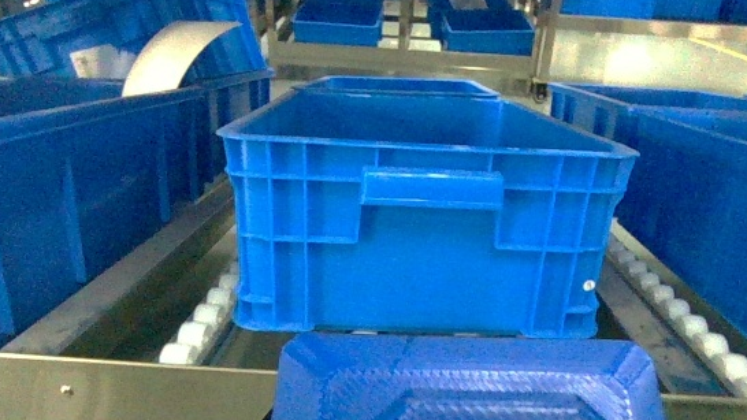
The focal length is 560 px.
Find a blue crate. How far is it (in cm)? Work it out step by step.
Pixel: (370, 204)
Endpoints: (238, 208), (611, 217)
Size in the image = √((611 − 238)² + (217 − 208)²) = 373 px
True size ≈ 28.9 cm
Depth = focal length × true size / size in the image = 560 × 28.9 / 373 = 43.4 cm
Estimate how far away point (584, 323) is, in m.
0.467
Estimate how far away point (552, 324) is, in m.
0.461
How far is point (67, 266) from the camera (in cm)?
48.9
